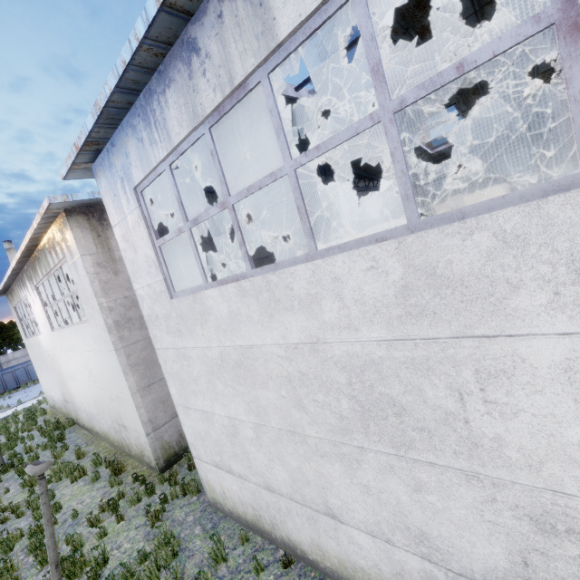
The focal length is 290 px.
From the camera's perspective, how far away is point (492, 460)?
2572 millimetres

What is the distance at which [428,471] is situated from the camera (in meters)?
3.00

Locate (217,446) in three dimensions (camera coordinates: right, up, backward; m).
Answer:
(-1.43, -3.11, -5.77)

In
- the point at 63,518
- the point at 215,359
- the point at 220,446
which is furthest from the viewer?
the point at 63,518

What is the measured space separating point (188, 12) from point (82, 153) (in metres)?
3.48

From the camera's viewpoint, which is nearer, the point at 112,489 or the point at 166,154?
the point at 166,154

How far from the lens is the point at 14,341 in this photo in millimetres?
39031

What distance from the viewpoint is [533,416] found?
7.52 ft

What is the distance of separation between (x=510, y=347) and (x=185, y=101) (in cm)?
451

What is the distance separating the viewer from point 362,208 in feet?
49.0

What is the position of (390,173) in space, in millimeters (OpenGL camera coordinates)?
(5779, 6720, -16734)

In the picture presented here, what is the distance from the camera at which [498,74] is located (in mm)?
9055

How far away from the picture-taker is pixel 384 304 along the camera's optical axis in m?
2.82

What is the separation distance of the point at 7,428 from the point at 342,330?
901 inches

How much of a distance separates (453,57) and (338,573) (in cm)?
1112

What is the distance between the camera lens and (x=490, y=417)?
249 centimetres

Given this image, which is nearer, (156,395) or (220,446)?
(220,446)

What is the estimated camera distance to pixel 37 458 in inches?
474

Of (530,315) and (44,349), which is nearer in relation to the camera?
(530,315)

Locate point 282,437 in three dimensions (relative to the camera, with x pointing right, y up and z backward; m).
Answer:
(-0.12, -2.23, -4.38)

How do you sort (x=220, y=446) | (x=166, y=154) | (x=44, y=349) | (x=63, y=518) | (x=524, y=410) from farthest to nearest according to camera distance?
(x=44, y=349) > (x=63, y=518) > (x=220, y=446) > (x=166, y=154) > (x=524, y=410)

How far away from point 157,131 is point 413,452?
538cm

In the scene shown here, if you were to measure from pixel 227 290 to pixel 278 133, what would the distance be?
221 centimetres
